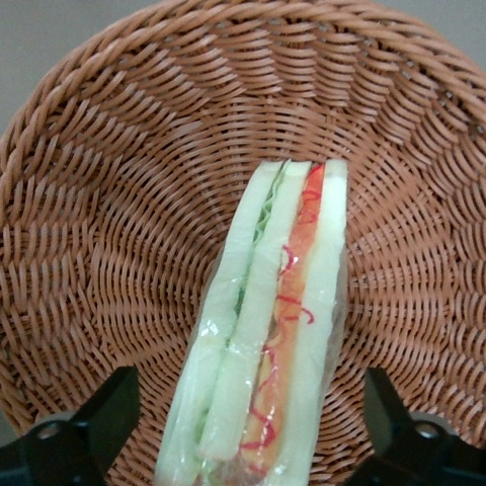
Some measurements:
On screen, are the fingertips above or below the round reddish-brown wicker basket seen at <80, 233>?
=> below
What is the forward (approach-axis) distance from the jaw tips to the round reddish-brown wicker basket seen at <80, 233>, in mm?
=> 76 mm
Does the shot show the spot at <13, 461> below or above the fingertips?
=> below
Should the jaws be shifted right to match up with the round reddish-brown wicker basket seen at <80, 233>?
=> no
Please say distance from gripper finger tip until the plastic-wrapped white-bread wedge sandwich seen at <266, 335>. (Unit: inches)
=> 1.2 in
